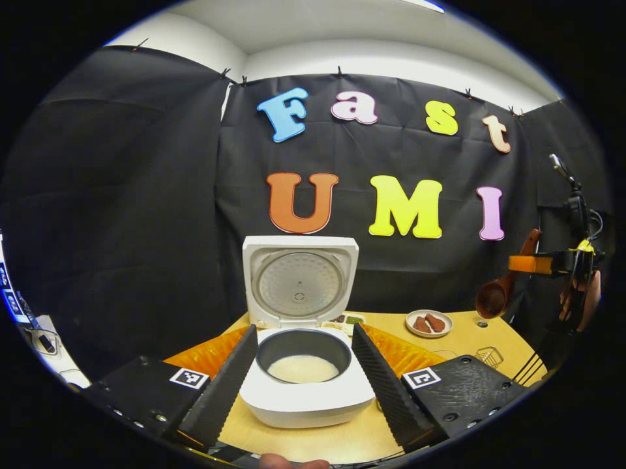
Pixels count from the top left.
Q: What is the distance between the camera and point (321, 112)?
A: 83.1cm
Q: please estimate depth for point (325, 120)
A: 83.6cm
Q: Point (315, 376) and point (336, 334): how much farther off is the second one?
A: 6.8cm
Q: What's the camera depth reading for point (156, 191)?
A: 59.3cm
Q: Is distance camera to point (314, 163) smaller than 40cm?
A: nope
